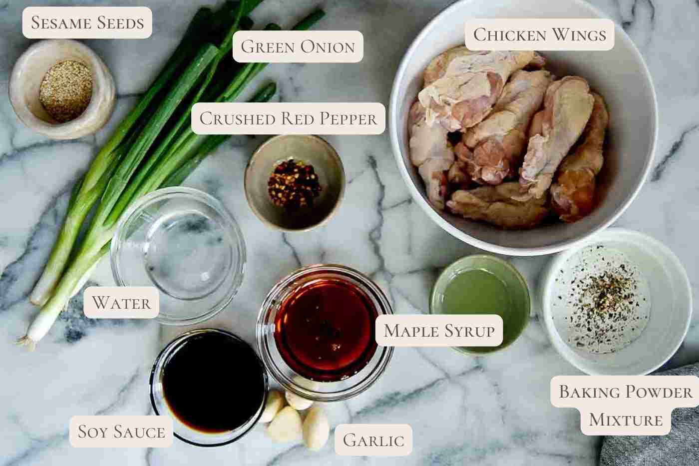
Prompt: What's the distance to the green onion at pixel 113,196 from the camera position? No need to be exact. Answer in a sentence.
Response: From where the picture was taken, the green onion at pixel 113,196 is about 0.78 metres away.

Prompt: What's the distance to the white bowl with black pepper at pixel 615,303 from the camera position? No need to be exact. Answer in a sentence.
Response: From where the picture was taken, the white bowl with black pepper at pixel 615,303 is about 0.82 metres away.

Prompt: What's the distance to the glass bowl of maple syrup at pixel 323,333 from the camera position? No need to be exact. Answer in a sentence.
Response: From where the picture was taken, the glass bowl of maple syrup at pixel 323,333 is about 0.82 metres away.

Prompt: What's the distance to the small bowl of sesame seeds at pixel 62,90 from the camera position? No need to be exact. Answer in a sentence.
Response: From where the picture was taken, the small bowl of sesame seeds at pixel 62,90 is about 0.80 metres away.

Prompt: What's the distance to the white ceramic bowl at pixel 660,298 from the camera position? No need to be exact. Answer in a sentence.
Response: From where the picture was taken, the white ceramic bowl at pixel 660,298 is about 0.82 metres away.

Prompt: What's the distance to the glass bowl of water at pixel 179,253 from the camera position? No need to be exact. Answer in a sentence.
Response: From where the picture was taken, the glass bowl of water at pixel 179,253 is about 0.83 metres away.

